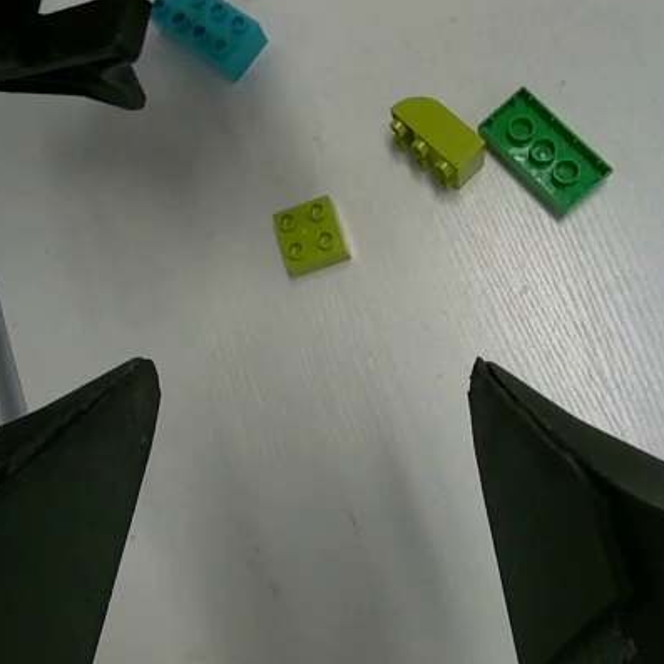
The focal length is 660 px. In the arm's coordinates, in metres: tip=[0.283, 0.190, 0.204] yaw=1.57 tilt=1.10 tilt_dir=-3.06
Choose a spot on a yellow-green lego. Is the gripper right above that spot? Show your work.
Yellow-green lego: pixel (442, 143)
Where the gripper would land: (386, 412)
Error right in the image ≈ 0.031 m
Error up in the image ≈ 0.129 m
Image right, in the arm's axes = (cos(yaw), sin(yaw)) = (cos(1.57), sin(1.57)) = (0.001, 1.000)
Image up, in the arm's axes = (-sin(yaw), cos(yaw)) = (-1.000, 0.001)
Move = error right × image right + error up × image up = 0.031 × (0.001, 1.000) + 0.129 × (-1.000, 0.001) = (-0.129, 0.031) m
New position = tip + move = (0.283, 0.190) + (-0.129, 0.031) = (0.154, 0.221) m
Distance to move = √((-0.129)² + 0.031²) = 0.133 m
Lined up (within 0.02 m)? 0.133 ≥ 0.02, so no
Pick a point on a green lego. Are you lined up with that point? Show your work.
Green lego: pixel (537, 148)
Where the gripper would land: (386, 412)
Error right in the image ≈ 0.080 m
Error up in the image ≈ 0.134 m
Image right, in the arm's axes = (cos(yaw), sin(yaw)) = (cos(1.57), sin(1.57)) = (0.001, 1.000)
Image up, in the arm's axes = (-sin(yaw), cos(yaw)) = (-1.000, 0.001)
Move = error right × image right + error up × image up = 0.080 × (0.001, 1.000) + 0.134 × (-1.000, 0.001) = (-0.134, 0.080) m
New position = tip + move = (0.283, 0.190) + (-0.134, 0.080) = (0.149, 0.270) m
Distance to move = √((-0.134)² + 0.080²) = 0.156 m
Lined up (within 0.02 m)? 0.156 ≥ 0.02, so no
